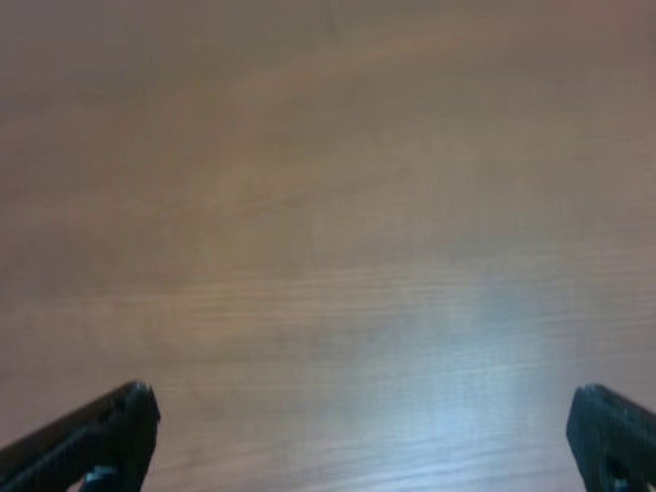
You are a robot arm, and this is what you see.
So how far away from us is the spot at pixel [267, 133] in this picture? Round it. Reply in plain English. The spot at pixel [267, 133] has a depth from the camera of 0.55 m.
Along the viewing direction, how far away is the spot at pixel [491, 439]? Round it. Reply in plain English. Judging by eye, the spot at pixel [491, 439] is 0.31 m from the camera.
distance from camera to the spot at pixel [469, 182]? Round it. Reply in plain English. The image puts the spot at pixel [469, 182] at a depth of 0.43 m.
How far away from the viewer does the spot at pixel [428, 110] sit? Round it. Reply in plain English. The camera is separated from the spot at pixel [428, 110] by 0.49 m.
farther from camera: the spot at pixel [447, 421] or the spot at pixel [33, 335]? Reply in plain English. Of the spot at pixel [447, 421] and the spot at pixel [33, 335], the one sitting further away is the spot at pixel [33, 335].
